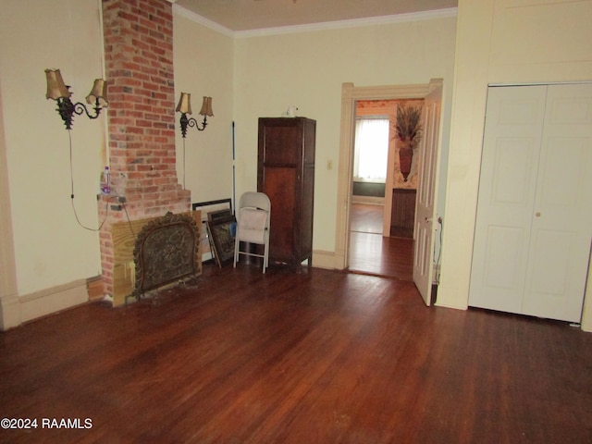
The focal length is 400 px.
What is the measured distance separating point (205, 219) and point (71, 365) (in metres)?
2.76

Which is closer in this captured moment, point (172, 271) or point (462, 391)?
point (462, 391)

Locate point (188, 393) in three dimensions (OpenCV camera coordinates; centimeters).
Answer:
(-69, 110, 256)

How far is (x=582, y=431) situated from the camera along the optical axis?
231 cm

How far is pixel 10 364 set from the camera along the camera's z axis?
2.81 meters

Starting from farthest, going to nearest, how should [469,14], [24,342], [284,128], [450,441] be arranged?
[284,128] → [469,14] → [24,342] → [450,441]

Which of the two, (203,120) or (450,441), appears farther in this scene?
(203,120)

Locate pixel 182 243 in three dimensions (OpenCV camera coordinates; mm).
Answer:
(-1268, 243, 4488)

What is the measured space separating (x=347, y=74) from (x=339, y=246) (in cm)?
225

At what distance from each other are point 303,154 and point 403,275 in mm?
2030

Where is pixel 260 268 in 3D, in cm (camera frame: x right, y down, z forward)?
(-48, 63, 539)

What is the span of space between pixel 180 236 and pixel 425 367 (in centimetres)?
283

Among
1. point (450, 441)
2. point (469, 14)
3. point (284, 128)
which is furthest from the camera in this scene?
point (284, 128)

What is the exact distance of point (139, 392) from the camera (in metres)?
2.56

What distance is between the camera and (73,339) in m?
3.21

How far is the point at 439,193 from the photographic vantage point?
4883 millimetres

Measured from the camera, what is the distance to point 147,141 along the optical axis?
412 cm

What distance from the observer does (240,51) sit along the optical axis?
18.8 ft

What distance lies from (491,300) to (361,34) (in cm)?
348

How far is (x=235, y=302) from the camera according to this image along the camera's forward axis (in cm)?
414

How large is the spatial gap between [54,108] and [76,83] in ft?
1.11

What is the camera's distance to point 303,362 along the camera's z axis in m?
2.99

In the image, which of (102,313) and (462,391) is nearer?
(462,391)
